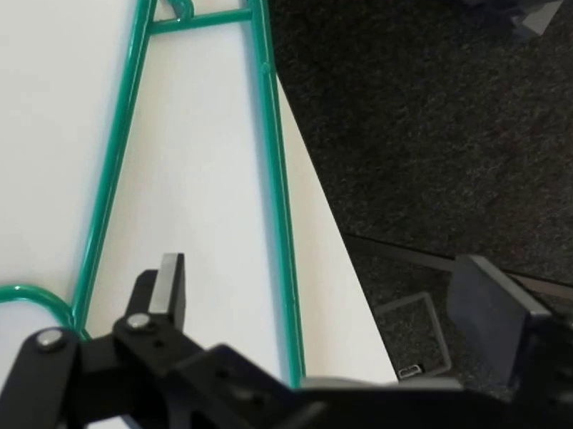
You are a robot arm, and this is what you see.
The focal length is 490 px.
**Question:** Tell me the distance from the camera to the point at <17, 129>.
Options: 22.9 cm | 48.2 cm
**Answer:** 22.9 cm

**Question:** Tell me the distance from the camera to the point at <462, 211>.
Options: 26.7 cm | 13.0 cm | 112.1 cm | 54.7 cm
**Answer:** 112.1 cm

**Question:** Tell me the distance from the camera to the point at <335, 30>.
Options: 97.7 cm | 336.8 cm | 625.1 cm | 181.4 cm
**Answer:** 97.7 cm

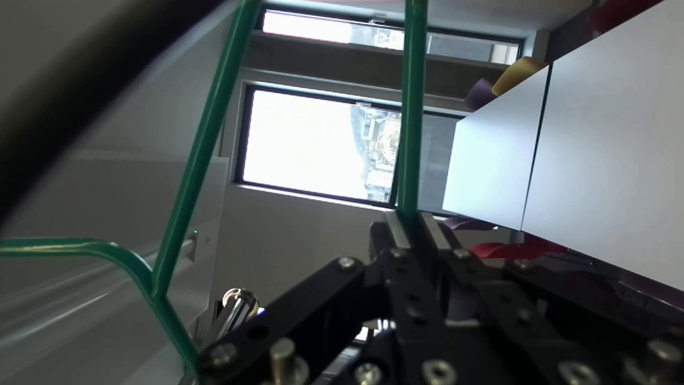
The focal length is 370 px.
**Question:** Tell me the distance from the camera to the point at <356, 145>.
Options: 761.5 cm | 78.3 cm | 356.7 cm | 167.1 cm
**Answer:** 356.7 cm

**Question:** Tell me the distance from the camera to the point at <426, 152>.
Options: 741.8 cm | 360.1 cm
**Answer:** 360.1 cm

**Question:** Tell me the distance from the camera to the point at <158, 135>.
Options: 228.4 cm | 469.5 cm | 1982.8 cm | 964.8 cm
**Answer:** 228.4 cm

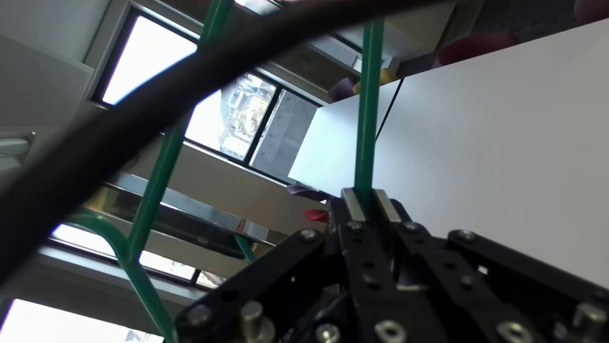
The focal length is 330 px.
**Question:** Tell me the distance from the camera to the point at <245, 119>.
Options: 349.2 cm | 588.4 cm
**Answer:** 349.2 cm

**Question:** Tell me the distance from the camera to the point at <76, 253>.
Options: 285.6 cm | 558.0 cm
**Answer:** 285.6 cm

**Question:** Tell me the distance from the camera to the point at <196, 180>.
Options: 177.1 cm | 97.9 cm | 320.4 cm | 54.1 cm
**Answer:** 320.4 cm

